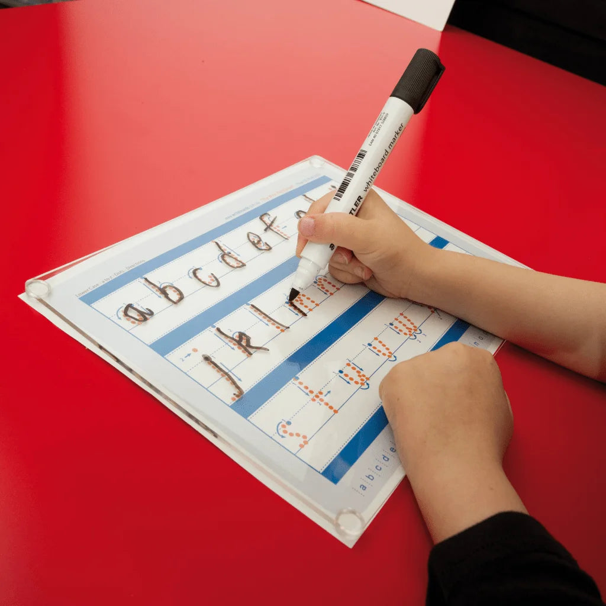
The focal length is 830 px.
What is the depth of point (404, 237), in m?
0.413
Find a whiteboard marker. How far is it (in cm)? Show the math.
Location: (374, 155)
Opposite edges: (288, 299), (432, 54)
Apparent size = sqrt((432 - 288)**2 + (299 - 54)**2) = 284 px
Real size ~ 14.0 cm
Distance = focal length * real size / apparent size = 830 * 14.0 / 284 = 40.9 cm
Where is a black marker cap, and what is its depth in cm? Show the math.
Location: (419, 79)
Opposite edges: (407, 103), (432, 52)
Apparent size = sqrt((432 - 407)**2 + (103 - 52)**2) = 57 px
Real size ~ 2.8 cm
Distance = focal length * real size / apparent size = 830 * 2.8 / 57 = 40.8 cm
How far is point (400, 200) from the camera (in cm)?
48.4
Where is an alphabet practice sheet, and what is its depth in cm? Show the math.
Location: (264, 342)
Opposite edges: (93, 254), (402, 469)
Apparent size = sqrt((402 - 93)**2 + (469 - 254)**2) = 376 px
Real size ~ 16.9 cm
Distance = focal length * real size / apparent size = 830 * 16.9 / 376 = 37.3 cm
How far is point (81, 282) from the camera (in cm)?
38.1
